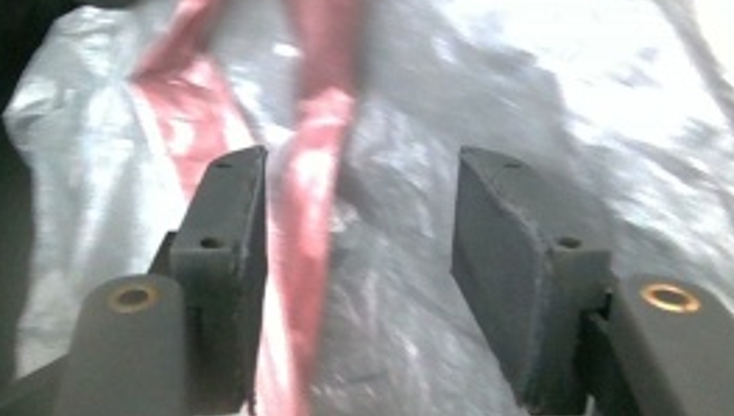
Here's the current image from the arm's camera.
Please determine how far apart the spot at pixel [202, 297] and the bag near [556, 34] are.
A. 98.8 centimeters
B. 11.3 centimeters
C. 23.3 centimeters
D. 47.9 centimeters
B
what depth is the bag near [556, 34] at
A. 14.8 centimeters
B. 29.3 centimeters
A
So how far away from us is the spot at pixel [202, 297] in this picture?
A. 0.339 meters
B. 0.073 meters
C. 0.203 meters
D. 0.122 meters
B
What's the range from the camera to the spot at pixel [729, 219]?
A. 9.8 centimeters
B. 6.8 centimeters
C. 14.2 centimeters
C
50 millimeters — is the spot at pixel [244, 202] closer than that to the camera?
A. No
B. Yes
A
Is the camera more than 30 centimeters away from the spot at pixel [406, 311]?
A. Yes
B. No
B
